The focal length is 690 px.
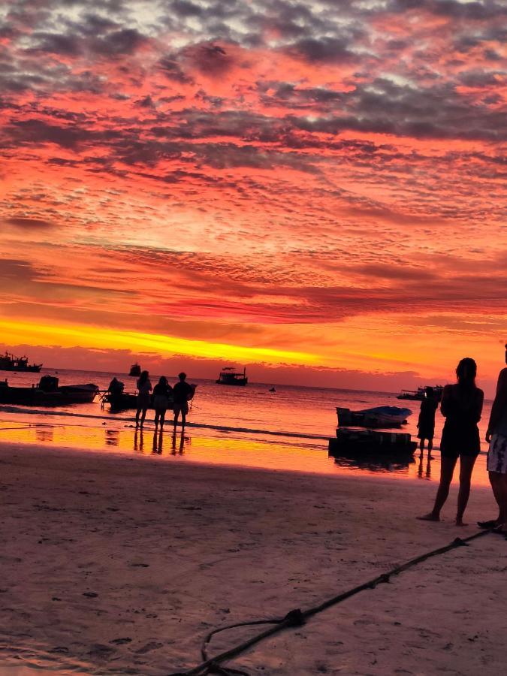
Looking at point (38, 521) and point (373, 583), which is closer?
point (373, 583)

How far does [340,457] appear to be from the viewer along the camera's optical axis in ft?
76.9

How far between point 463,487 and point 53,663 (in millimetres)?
6788

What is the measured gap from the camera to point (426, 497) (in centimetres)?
1352

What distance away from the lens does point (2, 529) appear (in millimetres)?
7727

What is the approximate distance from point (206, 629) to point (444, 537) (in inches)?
188

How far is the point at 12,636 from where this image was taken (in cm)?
461

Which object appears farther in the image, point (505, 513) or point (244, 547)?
point (505, 513)

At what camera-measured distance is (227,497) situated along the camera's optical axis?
38.1 feet

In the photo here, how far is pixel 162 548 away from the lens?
7363mm

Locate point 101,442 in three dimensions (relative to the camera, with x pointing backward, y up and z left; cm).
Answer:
(-2169, -329, 477)

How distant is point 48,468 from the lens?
14.0 metres

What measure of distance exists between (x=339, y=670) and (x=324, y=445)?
25.5m

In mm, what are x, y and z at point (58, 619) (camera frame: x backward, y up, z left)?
(-5000, -2038, 1415)

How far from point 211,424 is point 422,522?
98.6 ft

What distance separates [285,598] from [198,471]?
33.1ft

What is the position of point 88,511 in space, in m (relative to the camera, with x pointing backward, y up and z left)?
(-9.29, -2.34, 2.22)

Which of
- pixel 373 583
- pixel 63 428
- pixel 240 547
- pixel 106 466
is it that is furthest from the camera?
pixel 63 428

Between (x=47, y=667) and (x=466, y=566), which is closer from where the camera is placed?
(x=47, y=667)

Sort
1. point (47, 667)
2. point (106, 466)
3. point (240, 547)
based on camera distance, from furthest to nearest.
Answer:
point (106, 466)
point (240, 547)
point (47, 667)

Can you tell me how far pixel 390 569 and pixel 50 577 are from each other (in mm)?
3260

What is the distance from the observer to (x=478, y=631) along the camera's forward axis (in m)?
5.11

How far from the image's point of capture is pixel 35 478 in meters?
12.4
